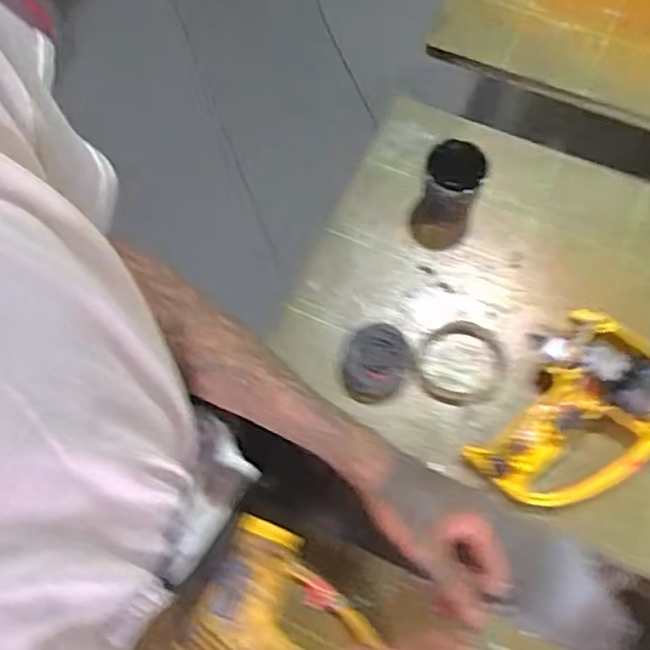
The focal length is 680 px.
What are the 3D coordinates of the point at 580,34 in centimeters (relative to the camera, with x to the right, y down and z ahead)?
(32.0, -36.4, 85.0)

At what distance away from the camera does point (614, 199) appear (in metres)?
0.752

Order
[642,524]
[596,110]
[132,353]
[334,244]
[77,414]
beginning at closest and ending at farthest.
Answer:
1. [77,414]
2. [132,353]
3. [642,524]
4. [334,244]
5. [596,110]

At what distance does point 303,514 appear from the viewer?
2.140 ft

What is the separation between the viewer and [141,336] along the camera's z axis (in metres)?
0.396

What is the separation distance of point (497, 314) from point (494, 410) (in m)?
0.102

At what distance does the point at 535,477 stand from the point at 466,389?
10.5 cm

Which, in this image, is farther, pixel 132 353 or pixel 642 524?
pixel 642 524

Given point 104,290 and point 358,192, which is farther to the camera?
point 358,192

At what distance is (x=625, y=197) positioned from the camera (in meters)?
0.752

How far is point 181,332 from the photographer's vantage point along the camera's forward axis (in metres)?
0.503

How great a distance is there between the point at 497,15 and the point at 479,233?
0.325 m

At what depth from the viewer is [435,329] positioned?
70.5cm

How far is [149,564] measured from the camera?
456mm

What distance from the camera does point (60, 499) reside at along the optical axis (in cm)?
31.7

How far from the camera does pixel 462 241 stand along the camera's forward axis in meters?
0.738

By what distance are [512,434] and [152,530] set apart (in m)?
0.358

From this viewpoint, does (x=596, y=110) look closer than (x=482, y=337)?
No

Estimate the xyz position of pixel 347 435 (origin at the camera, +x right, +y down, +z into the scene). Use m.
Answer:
(0.017, 0.083, 0.510)

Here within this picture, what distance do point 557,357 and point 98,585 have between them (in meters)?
0.450

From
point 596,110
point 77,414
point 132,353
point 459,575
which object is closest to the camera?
point 77,414

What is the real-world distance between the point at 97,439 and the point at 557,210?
1.927ft

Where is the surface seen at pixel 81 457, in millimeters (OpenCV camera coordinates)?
(-117, 64, 327)
